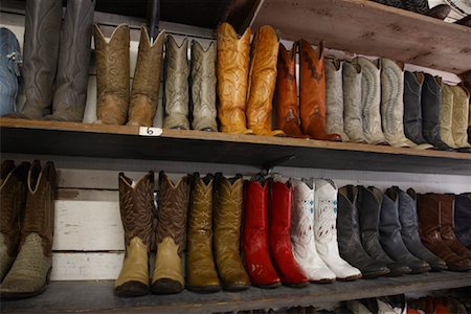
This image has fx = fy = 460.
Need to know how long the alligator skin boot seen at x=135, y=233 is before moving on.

approx. 0.3 m

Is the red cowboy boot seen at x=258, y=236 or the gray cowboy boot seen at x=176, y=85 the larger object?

the red cowboy boot

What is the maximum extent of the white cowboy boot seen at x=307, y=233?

approx. 0.3 m

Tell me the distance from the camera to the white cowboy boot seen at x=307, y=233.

approx. 1.5 m

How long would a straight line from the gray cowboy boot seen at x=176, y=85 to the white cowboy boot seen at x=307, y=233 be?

approx. 0.6 m

